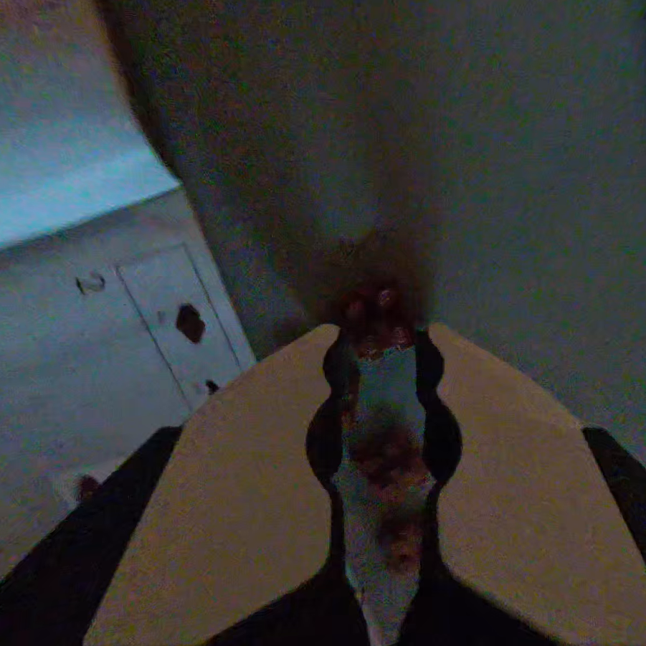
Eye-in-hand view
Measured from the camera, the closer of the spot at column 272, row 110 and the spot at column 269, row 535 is the spot at column 269, row 535.
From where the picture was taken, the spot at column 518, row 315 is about 14 centimetres away.
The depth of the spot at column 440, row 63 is 12 centimetres.
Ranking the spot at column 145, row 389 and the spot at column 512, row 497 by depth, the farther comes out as the spot at column 145, row 389.
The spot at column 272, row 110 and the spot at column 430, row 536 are 10 centimetres apart.
